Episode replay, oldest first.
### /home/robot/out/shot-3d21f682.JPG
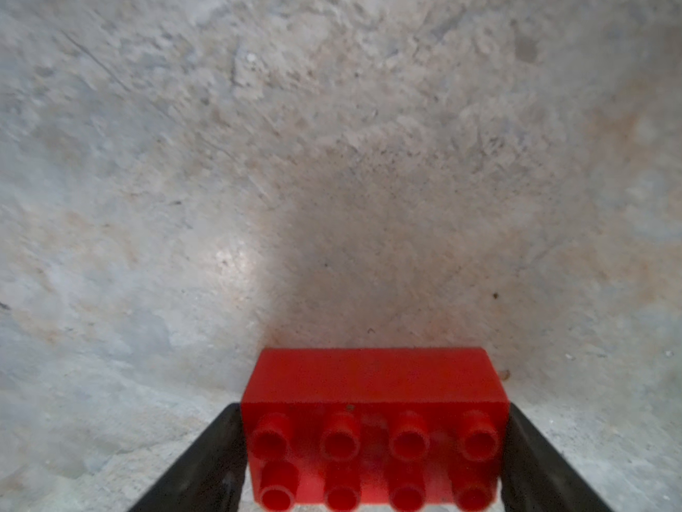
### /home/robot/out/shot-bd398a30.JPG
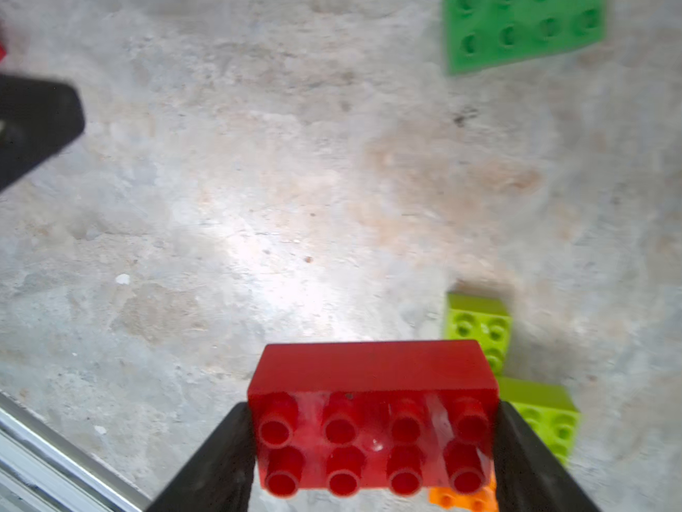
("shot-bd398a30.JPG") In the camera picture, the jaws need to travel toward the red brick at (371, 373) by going up.
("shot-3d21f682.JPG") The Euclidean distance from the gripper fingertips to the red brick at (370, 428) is 0.012 m.
